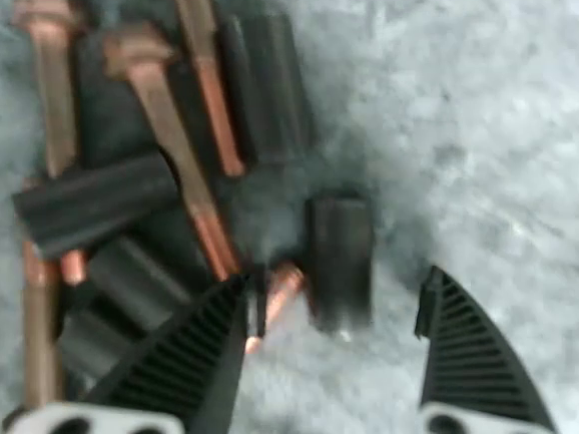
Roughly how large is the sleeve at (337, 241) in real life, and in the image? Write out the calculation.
Actual size ≈ 3.6 cm
Opposite edges: (335, 331), (339, 192)
Size in pixels = sqrt((339 - 335)^2 + (331 - 192)^2) = 139 px
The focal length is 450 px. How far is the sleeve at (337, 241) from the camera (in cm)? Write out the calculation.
Distance = focal length * actual size / size in pixels = 450 * 3.6 / 139 = 11.7 cm
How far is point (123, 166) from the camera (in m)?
0.110
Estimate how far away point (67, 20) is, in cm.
10.8
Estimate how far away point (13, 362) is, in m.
0.129
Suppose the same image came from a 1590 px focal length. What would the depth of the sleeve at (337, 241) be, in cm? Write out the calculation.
Distance = focal length * actual size / size in pixels = 1590 * 3.6 / 139 = 41.2 cm
